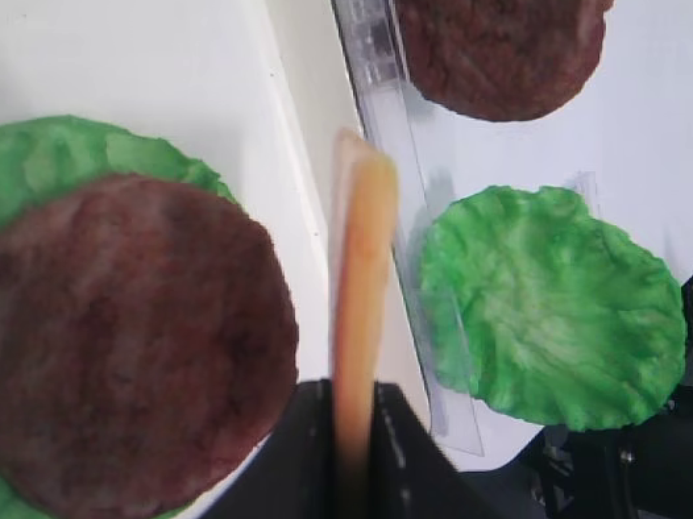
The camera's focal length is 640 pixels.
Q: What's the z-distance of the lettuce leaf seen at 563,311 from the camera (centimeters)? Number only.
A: 27
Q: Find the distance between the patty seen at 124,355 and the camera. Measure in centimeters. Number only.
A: 16
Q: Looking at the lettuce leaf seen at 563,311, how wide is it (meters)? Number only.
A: 0.10
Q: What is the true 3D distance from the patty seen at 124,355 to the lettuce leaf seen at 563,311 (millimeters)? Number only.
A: 185
